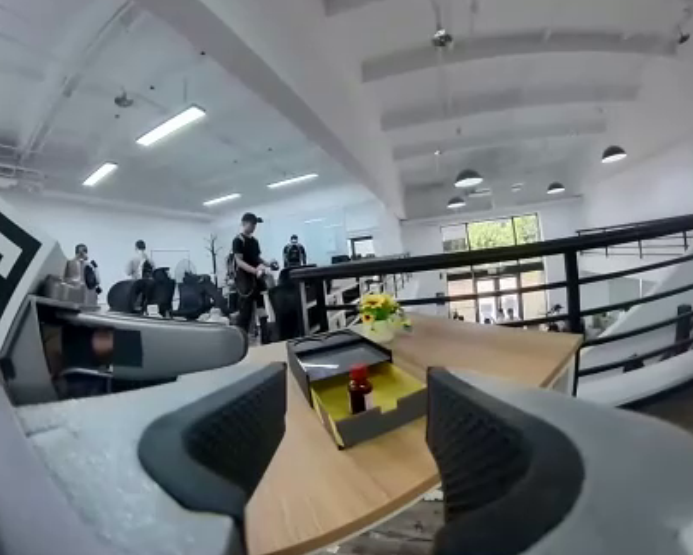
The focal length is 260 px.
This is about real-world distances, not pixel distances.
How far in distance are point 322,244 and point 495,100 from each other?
4.54m

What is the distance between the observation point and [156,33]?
1669 millimetres

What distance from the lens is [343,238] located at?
5.72m

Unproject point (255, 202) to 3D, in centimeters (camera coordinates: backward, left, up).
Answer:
(-592.9, 219.8, 175.5)

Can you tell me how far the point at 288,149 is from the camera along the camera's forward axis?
17.300ft

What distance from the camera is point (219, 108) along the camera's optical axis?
3.35m

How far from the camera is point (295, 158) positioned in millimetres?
5557

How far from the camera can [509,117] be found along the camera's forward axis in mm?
3990

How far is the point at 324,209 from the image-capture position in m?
5.83

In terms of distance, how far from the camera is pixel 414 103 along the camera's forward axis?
152.89 inches

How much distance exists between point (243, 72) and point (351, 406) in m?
1.64

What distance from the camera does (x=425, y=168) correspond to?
5.77 meters

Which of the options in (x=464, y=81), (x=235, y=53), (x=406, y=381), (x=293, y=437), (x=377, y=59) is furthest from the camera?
(x=464, y=81)

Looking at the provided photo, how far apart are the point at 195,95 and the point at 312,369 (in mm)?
4180

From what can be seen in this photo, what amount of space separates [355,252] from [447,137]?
3272 mm

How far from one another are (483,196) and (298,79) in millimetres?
5465

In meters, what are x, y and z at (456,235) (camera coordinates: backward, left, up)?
(-5.834, -2.603, 0.959)

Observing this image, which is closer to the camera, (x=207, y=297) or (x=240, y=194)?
(x=207, y=297)

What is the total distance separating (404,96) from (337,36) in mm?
1721

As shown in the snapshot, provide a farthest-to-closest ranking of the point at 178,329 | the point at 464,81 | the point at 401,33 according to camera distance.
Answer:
the point at 464,81, the point at 401,33, the point at 178,329

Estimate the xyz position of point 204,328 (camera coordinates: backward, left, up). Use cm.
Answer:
(-14.5, 8.3, -3.1)

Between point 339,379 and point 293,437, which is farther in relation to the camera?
point 339,379

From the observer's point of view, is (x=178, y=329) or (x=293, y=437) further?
(x=293, y=437)
